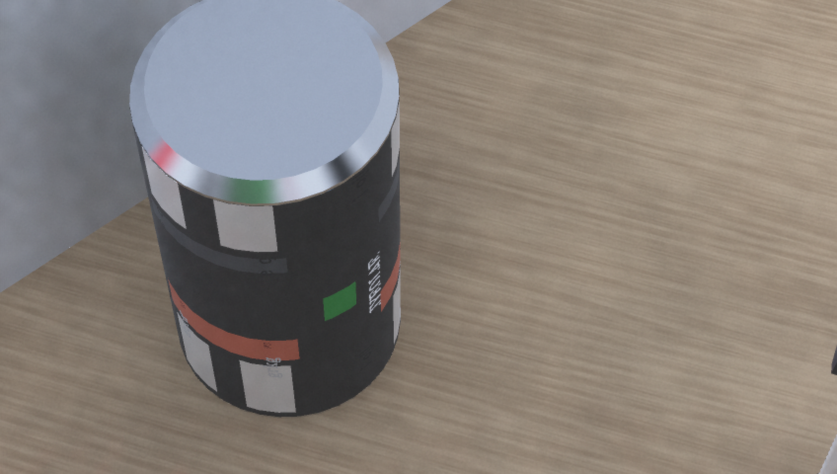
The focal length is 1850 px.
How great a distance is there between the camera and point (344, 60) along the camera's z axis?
1.486ft

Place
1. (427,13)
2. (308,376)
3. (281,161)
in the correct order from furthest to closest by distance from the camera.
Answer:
(427,13)
(308,376)
(281,161)

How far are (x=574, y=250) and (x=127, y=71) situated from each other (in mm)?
147

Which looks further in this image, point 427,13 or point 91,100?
point 427,13

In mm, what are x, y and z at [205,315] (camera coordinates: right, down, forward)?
(-57, 21, 493)

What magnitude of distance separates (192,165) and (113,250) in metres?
0.14

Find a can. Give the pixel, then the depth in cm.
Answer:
(274, 197), 43.5 cm

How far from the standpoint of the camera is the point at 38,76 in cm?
49.8

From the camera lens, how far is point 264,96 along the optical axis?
17.60 inches

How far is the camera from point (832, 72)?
0.60 m

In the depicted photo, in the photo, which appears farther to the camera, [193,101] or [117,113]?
[117,113]

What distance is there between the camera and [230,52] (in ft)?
1.49

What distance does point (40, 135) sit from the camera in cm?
51.8

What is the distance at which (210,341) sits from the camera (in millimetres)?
505

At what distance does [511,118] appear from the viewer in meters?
0.59

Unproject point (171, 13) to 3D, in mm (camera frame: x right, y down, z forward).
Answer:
(-69, -63, 519)

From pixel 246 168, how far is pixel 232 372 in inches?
3.78

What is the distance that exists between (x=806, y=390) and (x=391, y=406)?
122mm
